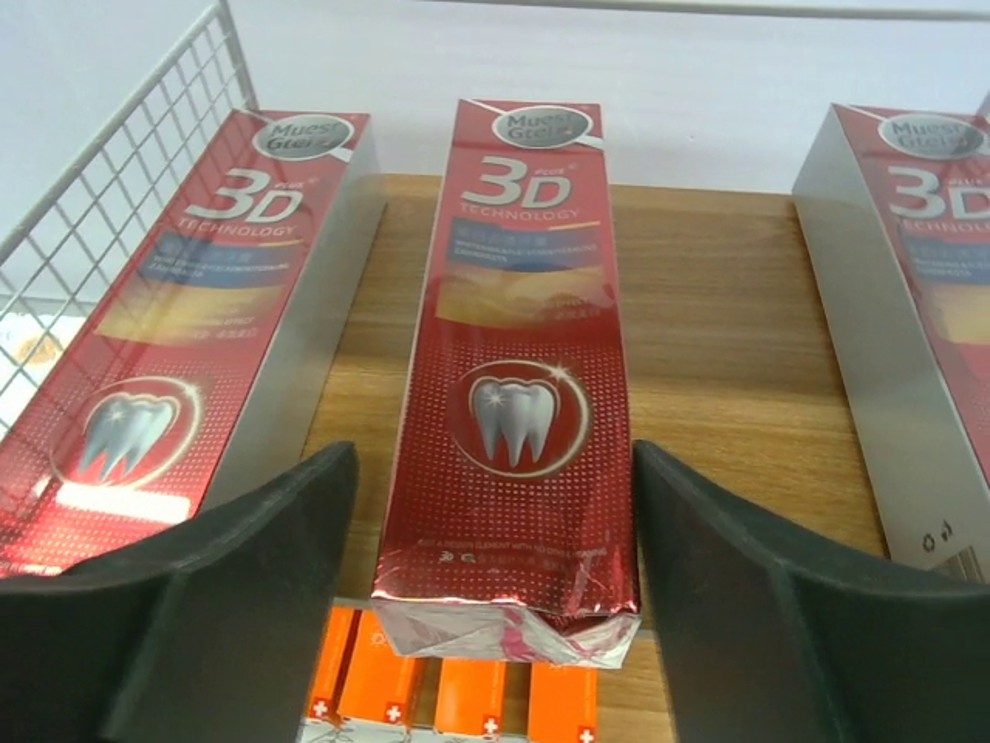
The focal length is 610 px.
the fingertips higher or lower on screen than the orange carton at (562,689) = higher
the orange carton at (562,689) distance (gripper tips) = 23.7 cm
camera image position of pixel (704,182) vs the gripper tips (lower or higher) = higher
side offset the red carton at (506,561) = right 0.4 cm
